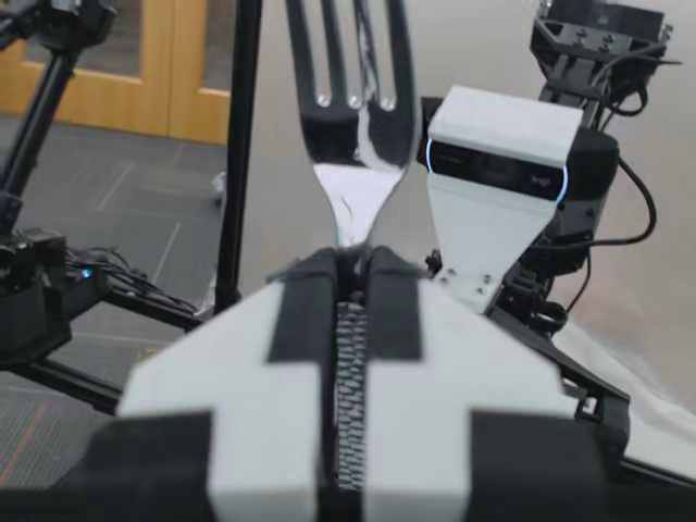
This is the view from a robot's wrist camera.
(1) Using depth, how far is the surface at column 671, row 296 from the surface at column 169, row 218 in meters? Return JSON.
Solution: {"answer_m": 2.11}
(2) distance camera the surface at column 120, row 36
[meters] Return JSON.
Solution: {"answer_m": 3.64}
(3) How much larger is the depth of the surface at column 153, row 74 than that of the surface at column 169, row 218 in meters? Return JSON.
Solution: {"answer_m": 0.61}
(4) More than 0.4 meters between the camera and the surface at column 17, row 272? Return JSON.
Solution: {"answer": true}
(5) Can you tell how far the surface at column 117, row 389 is from the camera in meters? Return JSON.
Solution: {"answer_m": 0.70}
